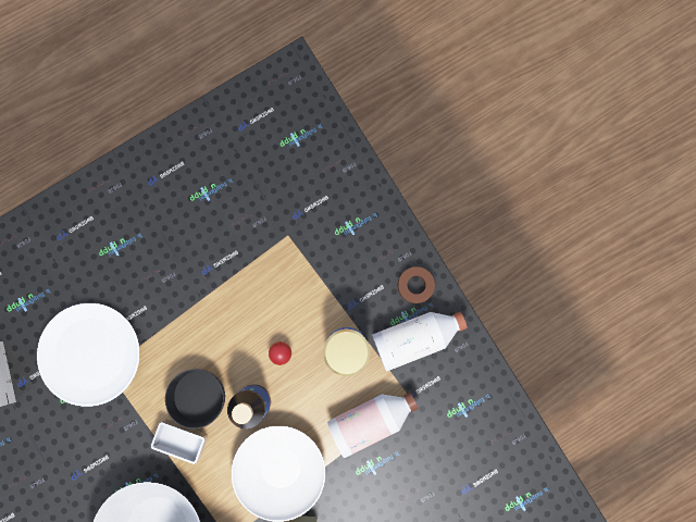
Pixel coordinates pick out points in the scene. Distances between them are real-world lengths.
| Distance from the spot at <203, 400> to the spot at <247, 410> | 162 mm |
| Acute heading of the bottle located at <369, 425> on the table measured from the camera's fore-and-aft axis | 63° |
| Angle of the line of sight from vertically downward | 4° |
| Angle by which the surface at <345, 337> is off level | 2° |
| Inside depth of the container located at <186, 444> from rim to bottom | 30 mm |
